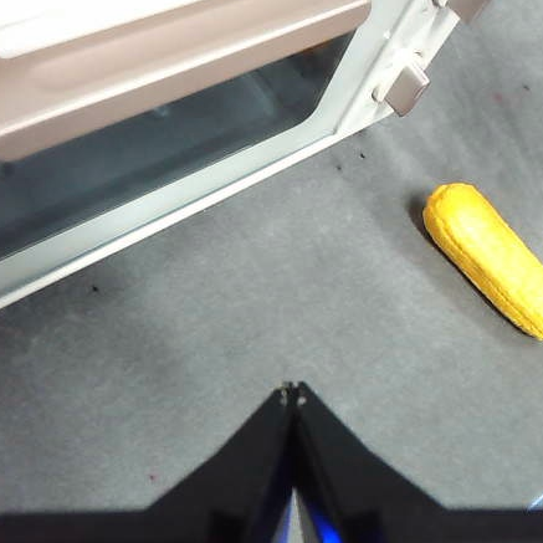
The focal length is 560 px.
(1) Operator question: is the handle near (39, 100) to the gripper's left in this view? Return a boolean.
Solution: True
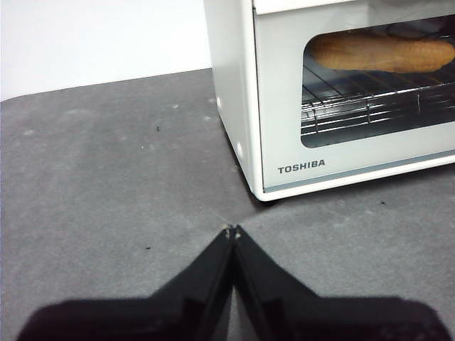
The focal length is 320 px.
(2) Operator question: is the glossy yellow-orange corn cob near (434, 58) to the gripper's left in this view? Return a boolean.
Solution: False
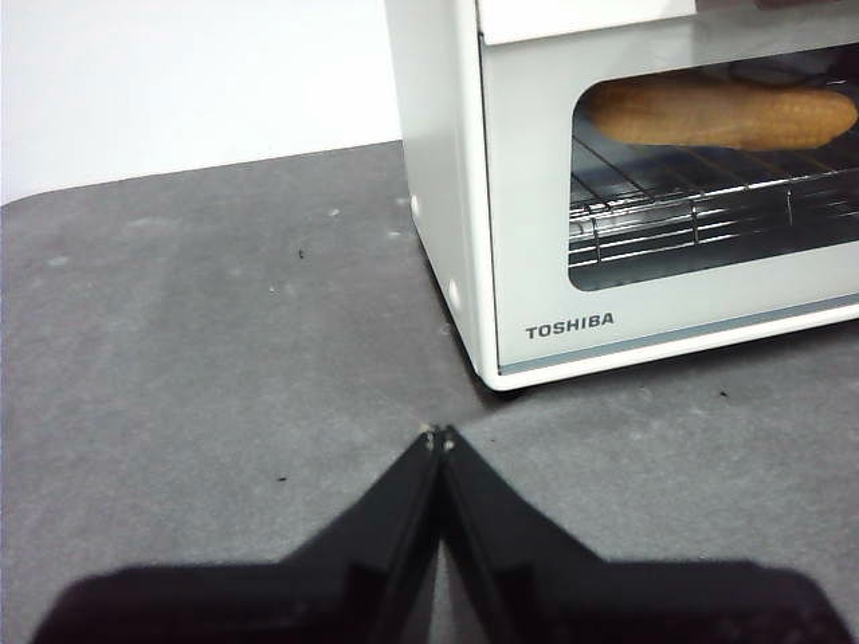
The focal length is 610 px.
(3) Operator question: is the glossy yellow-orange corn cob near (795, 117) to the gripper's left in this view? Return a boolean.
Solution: False
